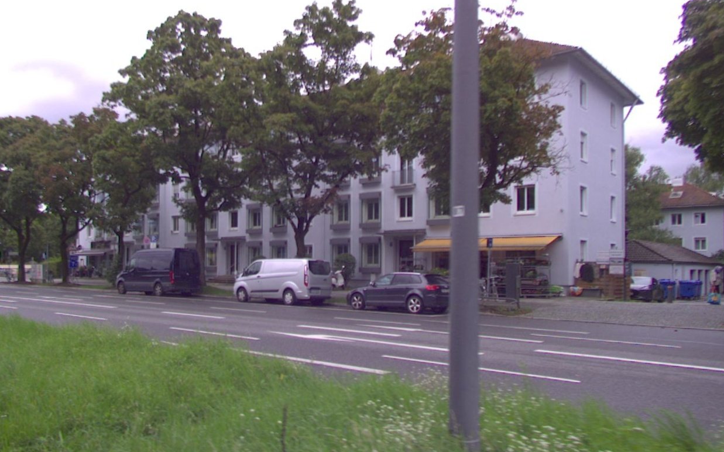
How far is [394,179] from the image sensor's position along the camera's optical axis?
35.8 m

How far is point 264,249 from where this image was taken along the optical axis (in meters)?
42.3

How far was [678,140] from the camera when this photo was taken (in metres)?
22.8

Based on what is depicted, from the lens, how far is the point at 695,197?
7024 centimetres

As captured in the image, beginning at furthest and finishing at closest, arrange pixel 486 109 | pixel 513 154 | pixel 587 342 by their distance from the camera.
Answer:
pixel 513 154 > pixel 587 342 > pixel 486 109

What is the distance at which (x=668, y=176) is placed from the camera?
65.1m

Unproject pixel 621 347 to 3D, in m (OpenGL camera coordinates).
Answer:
(5.09, -2.35, -12.09)

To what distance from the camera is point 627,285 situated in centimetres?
3049

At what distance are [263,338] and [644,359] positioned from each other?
6837mm

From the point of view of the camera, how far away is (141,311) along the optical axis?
19.3 m

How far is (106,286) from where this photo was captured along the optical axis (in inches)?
1764

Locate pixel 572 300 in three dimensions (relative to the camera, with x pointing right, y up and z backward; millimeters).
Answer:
(9381, -3319, -27420)

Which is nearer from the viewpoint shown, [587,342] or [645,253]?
[587,342]

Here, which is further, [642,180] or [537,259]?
[642,180]

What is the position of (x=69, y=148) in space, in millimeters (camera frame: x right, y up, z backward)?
(-20955, 5459, -40099)

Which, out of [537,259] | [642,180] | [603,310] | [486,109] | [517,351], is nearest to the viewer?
[486,109]

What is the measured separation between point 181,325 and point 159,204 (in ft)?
129

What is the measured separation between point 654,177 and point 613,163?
34.0 metres

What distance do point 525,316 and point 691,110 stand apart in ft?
27.3

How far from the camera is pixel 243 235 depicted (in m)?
43.7

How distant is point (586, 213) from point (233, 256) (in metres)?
25.8

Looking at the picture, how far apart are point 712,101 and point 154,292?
81.9 ft
